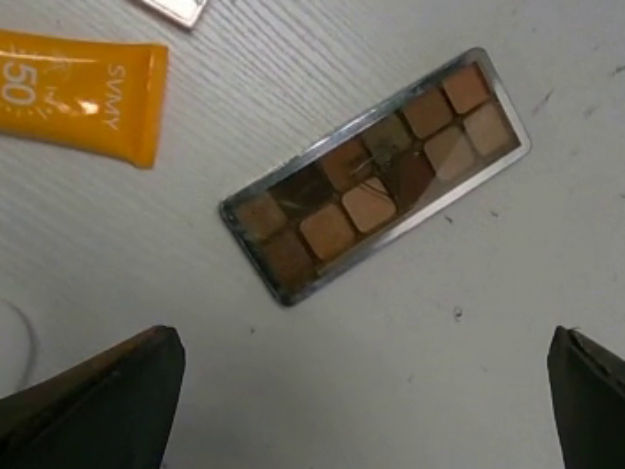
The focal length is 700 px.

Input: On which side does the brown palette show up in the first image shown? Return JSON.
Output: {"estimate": "right"}
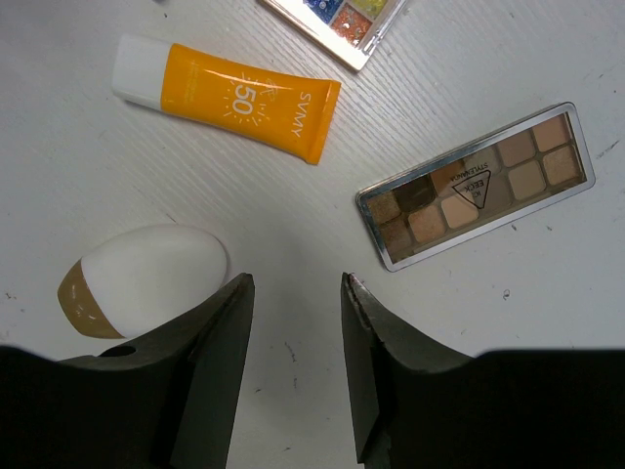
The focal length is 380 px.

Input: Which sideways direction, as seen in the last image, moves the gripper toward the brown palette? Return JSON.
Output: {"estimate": "right"}
